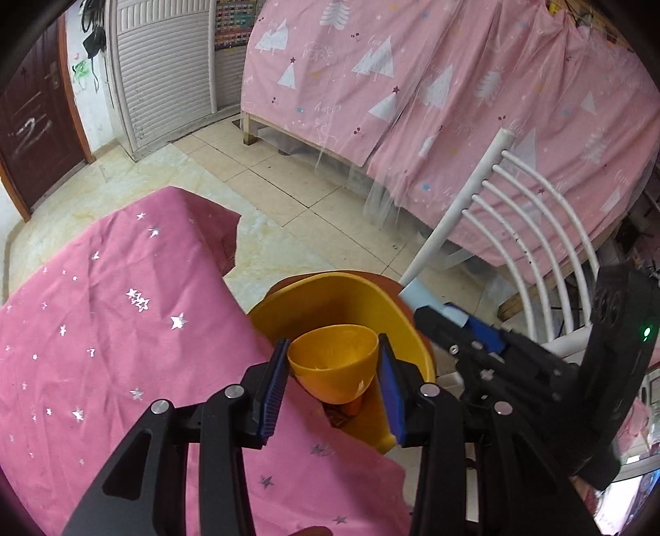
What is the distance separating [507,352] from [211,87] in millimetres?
2232

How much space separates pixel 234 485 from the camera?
42 millimetres

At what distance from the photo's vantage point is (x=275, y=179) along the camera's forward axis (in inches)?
53.65

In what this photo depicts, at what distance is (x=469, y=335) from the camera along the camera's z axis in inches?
5.17

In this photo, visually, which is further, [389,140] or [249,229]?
[249,229]

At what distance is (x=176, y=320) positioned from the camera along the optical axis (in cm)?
15.8

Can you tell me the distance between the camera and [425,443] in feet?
0.208

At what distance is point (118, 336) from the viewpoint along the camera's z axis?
139 mm

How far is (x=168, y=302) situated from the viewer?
16.2 cm

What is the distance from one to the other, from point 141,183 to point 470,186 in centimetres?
175.2

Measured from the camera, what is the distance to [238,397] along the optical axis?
74mm

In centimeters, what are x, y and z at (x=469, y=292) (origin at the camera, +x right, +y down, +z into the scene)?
(71.9, 6.3, 117.6)

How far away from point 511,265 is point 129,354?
50.4 cm

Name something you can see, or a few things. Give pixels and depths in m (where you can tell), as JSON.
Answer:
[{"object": "tree-patterned pink curtain", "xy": [413, 83], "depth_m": 0.763}, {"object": "orange funnel-shaped cup", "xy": [334, 363]}, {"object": "star-printed pink tablecloth", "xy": [103, 330]}]

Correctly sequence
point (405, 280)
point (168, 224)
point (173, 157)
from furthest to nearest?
point (173, 157) > point (405, 280) > point (168, 224)

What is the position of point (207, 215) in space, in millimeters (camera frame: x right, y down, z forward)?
(-165, -87, 300)

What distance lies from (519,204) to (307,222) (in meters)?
0.994

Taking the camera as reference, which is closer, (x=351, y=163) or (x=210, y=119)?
(x=351, y=163)
